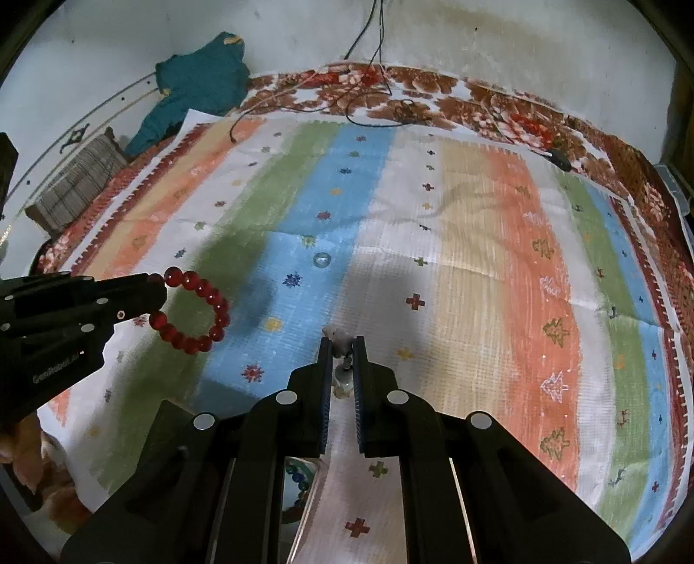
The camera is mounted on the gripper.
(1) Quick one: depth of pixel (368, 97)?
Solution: 24.6 inches.
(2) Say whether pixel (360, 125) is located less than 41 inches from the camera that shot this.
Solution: Yes.
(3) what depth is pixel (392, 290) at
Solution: 11.4 inches.
